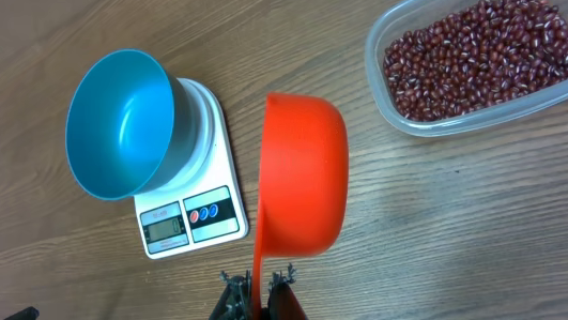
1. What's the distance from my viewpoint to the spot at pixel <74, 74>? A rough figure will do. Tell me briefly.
The spot at pixel <74, 74> sits 571 millimetres from the camera.
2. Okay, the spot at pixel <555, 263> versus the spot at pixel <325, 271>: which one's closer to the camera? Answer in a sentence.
From the camera's viewpoint, the closer of the spot at pixel <555, 263> and the spot at pixel <325, 271> is the spot at pixel <555, 263>.
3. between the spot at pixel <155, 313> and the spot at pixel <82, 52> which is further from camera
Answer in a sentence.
Between the spot at pixel <82, 52> and the spot at pixel <155, 313>, the one that lies farther from the camera is the spot at pixel <82, 52>.
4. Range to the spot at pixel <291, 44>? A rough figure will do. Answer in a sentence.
The picture puts the spot at pixel <291, 44> at a depth of 415 millimetres.
